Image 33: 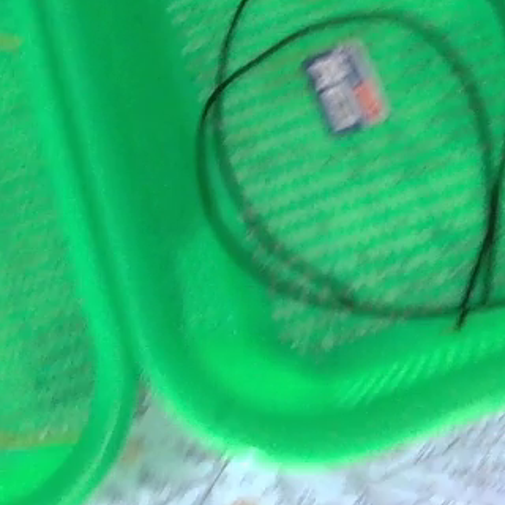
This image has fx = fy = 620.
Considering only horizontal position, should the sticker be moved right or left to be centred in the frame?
left
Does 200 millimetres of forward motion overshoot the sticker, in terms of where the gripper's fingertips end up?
no
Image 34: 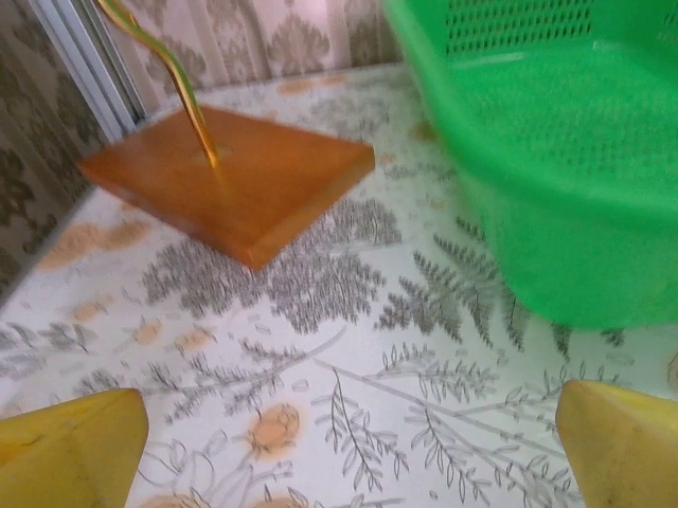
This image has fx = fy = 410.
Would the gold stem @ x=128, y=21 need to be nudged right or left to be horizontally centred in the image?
right
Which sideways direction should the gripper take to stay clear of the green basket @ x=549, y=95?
left
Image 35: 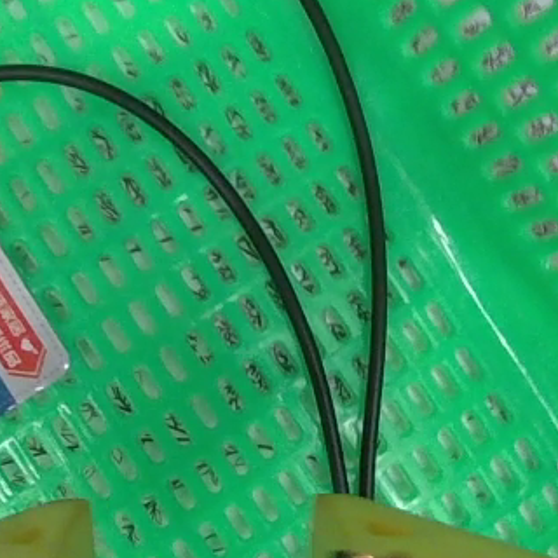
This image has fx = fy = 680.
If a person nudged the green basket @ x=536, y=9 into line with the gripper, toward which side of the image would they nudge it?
left
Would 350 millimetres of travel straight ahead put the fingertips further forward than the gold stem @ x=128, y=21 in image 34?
yes
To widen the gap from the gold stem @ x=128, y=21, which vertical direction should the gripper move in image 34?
down
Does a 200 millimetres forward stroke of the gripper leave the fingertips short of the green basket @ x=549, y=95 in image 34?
yes
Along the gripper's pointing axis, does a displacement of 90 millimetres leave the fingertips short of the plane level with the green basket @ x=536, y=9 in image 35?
no
